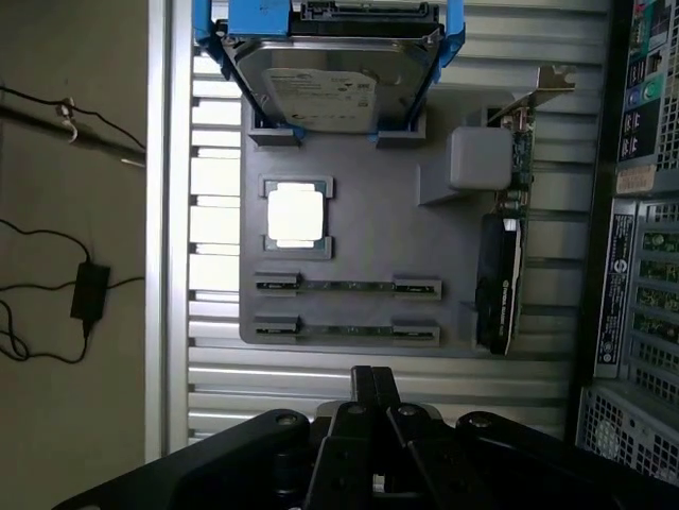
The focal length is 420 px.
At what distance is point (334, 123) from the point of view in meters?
0.30

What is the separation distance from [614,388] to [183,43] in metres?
0.44

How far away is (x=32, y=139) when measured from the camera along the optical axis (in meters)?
1.19

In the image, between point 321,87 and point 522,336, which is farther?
point 522,336

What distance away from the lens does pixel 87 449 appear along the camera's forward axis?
1263 millimetres

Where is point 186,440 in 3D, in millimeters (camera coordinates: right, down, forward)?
(-133, 157, 361)

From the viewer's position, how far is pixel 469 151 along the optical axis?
0.19 meters

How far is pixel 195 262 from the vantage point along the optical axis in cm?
35.0

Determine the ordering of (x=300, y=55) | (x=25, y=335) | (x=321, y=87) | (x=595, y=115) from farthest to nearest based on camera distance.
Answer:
(x=25, y=335) > (x=595, y=115) > (x=321, y=87) > (x=300, y=55)

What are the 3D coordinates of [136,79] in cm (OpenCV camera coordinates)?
(-56.4, -50.4, 115.4)

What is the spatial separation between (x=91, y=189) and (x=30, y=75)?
0.36 meters

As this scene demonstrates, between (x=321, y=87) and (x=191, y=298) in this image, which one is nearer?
(x=321, y=87)

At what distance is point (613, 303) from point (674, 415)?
8.7cm

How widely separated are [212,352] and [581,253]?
1.046ft

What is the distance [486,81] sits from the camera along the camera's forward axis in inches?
13.03

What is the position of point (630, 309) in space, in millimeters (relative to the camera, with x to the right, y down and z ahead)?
(222, 38, 314)

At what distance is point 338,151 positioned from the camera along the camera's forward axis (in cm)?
33.0

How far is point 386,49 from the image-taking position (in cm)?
18.5

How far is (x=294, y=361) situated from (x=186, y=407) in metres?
0.10

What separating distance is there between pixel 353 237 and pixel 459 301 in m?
0.10

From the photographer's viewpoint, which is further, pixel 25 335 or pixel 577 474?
pixel 25 335

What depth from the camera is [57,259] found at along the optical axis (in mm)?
1215

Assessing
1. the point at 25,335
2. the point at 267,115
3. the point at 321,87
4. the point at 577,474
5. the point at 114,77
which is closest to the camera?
the point at 577,474
